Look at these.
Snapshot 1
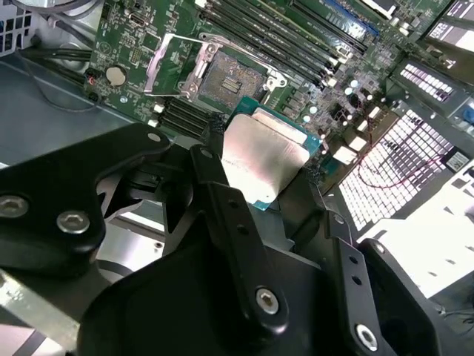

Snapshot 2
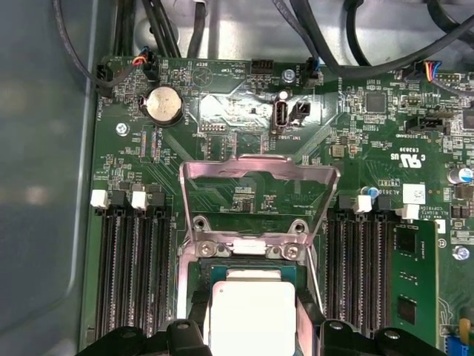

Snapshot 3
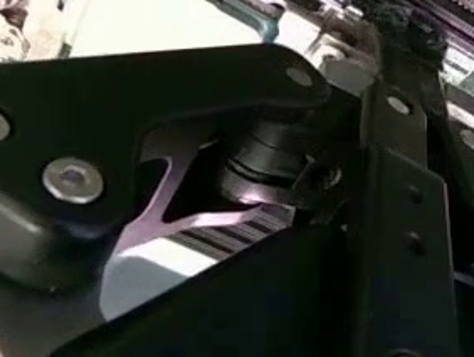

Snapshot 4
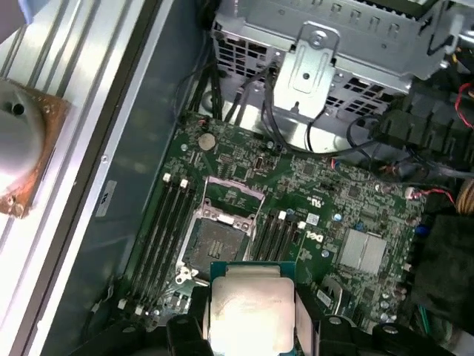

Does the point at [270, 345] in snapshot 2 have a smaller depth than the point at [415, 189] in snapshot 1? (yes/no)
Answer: yes
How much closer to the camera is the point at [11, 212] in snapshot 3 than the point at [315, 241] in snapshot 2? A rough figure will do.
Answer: 9 cm
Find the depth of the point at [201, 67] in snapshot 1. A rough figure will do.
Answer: ~30 cm
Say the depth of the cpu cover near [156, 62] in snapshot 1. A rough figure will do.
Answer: ~26 cm
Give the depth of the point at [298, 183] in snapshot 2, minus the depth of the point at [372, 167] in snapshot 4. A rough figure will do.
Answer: -17 cm
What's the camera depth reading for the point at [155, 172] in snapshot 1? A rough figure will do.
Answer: ~10 cm
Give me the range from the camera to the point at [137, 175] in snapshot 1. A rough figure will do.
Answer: ~10 cm
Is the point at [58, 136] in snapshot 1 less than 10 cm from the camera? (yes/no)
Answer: no
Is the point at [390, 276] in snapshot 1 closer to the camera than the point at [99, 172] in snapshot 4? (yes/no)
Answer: yes
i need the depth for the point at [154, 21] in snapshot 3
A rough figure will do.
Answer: ~16 cm
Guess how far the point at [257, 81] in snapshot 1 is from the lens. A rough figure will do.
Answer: ~31 cm
